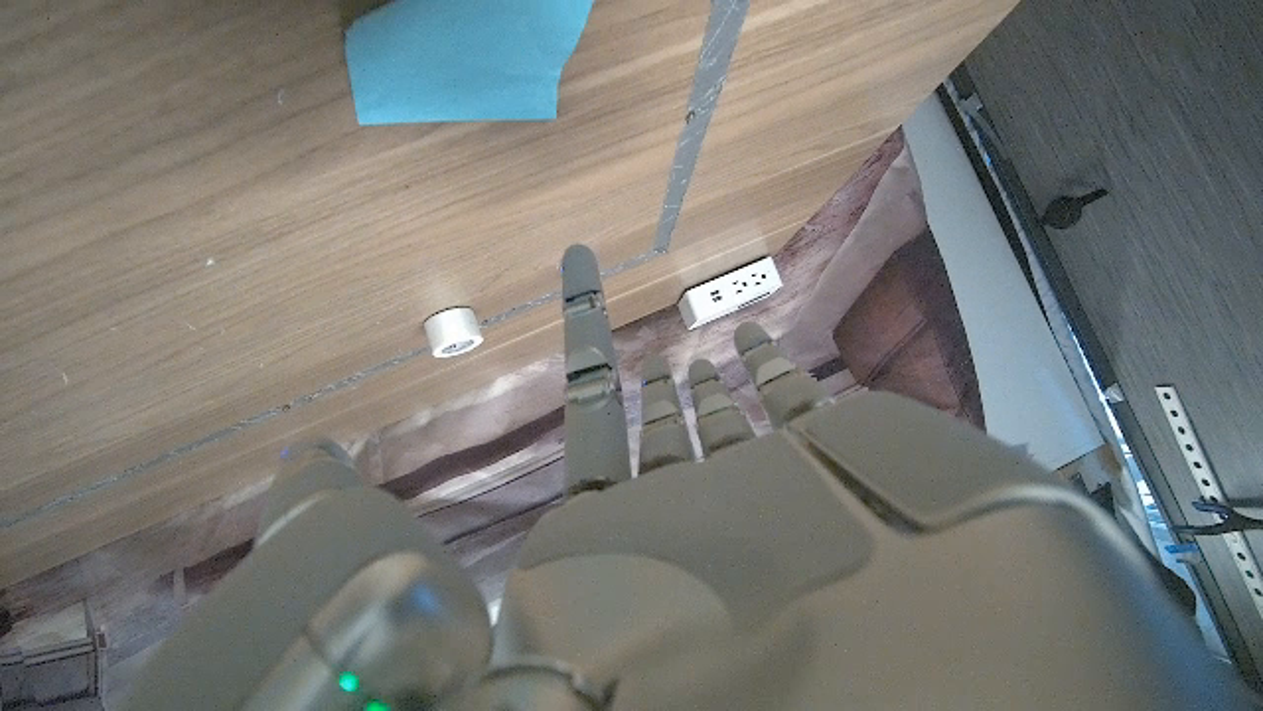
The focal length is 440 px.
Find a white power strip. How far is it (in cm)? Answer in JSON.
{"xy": [746, 285], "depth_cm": 63.5}
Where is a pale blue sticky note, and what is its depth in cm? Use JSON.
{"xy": [454, 60], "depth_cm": 14.8}
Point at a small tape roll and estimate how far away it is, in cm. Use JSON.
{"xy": [454, 334], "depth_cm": 34.4}
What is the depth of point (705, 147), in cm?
27.1
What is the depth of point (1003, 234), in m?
1.437
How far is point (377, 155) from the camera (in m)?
0.174
